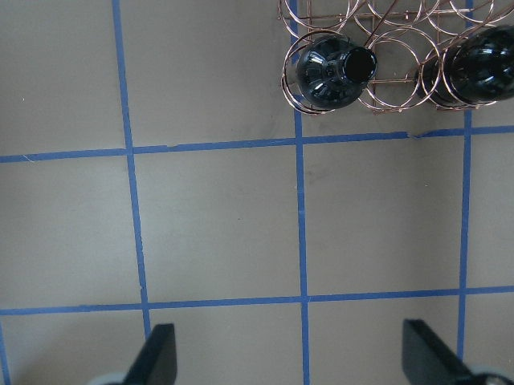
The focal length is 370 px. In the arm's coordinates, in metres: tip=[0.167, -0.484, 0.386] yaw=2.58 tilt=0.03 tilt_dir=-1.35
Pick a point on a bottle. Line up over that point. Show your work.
Bottle: at (325, 84)
Going straight down, the gripper lands at: (273, 208)
Offset right in the image ≈ 0.049 m
Offset up in the image ≈ 0.140 m
Image right, in the arm's axes = (cos(yaw), sin(yaw)) = (cos(2.58), sin(2.58)) = (-0.846, 0.533)
Image up, in the arm's axes = (-sin(yaw), cos(yaw)) = (-0.533, -0.846)
Move = offset right × image right + offset up × image up = 0.049 × (-0.846, 0.533) + 0.140 × (-0.533, -0.846) = (-0.116, -0.092) m
Goal = tip + move = (0.167, -0.484) + (-0.116, -0.092) = (0.051, -0.576) m
Length of the move = √((-0.116)² + (-0.092)²) = 0.148 m
Lined up before moving (within 0.02 m)? 0.148 ≥ 0.02, so no
